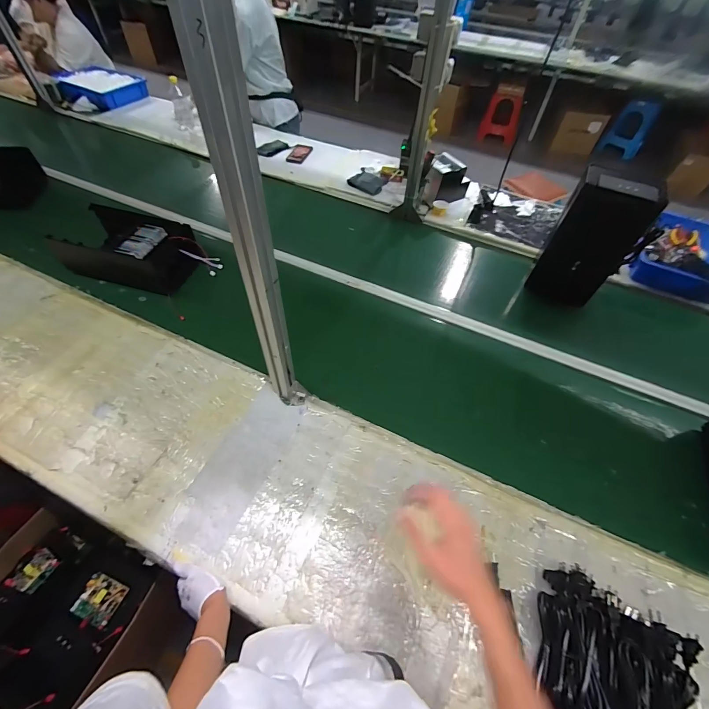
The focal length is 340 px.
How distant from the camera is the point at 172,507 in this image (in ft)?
2.239

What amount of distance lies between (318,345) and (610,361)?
0.923 metres

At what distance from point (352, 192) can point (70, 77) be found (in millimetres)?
1841

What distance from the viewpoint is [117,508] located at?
0.678 m

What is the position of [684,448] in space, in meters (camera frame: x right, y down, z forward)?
(0.755, 0.214, 0.782)

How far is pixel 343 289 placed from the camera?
3.513 ft

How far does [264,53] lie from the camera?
153.1 cm

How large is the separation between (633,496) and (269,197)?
1508mm

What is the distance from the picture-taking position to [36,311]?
0.995m

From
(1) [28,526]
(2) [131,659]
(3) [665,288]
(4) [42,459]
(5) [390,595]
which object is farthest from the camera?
(3) [665,288]

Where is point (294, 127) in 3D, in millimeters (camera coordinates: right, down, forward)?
(-320, -1219, 1832)

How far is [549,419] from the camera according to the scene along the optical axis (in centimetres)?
78.5

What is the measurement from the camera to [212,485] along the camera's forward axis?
717 mm

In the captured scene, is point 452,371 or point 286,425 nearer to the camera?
point 286,425

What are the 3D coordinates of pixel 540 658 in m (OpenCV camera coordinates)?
(0.303, 0.496, 0.558)

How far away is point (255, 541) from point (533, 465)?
24.12 inches

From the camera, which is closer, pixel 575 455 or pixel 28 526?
pixel 575 455

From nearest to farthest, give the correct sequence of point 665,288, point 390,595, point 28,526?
point 390,595
point 28,526
point 665,288

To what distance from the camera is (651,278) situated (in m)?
1.135

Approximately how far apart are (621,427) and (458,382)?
0.399 m

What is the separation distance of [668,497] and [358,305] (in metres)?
0.871

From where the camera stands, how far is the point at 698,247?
122.9cm

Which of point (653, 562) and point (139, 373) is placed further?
point (139, 373)
